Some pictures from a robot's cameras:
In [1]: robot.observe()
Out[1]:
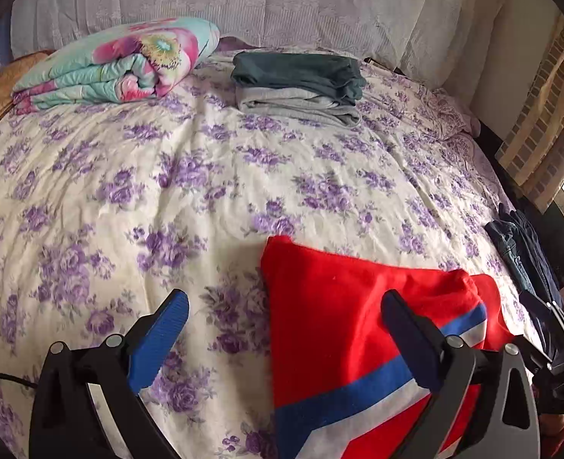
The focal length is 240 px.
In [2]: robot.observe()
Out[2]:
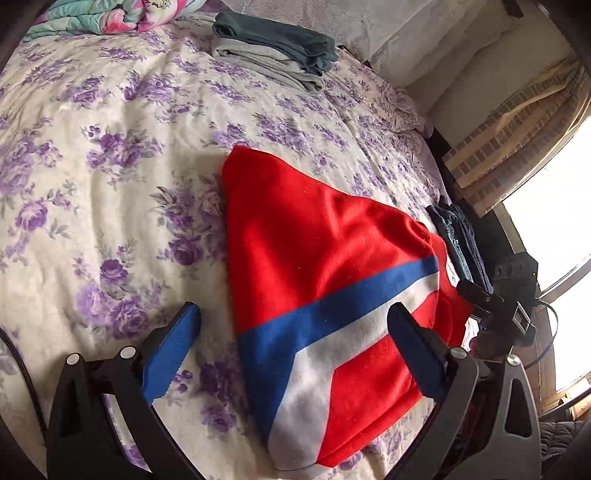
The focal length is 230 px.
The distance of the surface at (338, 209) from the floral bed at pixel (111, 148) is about 160 millimeters.
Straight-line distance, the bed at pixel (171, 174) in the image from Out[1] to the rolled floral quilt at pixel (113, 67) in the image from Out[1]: 267 millimeters.
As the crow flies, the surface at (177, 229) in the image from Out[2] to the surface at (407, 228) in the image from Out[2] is 167 millimeters.
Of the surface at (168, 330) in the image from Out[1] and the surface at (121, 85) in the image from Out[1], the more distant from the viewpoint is the surface at (121, 85) in the image from Out[1].
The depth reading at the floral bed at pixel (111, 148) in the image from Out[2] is 105 millimeters.
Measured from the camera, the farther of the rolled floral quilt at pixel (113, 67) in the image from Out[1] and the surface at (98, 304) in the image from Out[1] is the rolled floral quilt at pixel (113, 67) in the image from Out[1].
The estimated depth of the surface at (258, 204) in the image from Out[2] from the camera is 123 millimeters.
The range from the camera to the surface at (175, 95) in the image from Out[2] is 164 millimeters.
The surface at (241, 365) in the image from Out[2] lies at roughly 98 millimeters from the camera.
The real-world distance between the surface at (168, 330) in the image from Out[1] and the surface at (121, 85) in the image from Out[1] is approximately 382 millimeters.
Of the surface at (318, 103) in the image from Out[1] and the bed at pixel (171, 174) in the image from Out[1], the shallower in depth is the bed at pixel (171, 174) in the image from Out[1].
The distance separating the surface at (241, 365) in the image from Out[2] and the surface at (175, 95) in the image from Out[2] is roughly 231 millimeters.
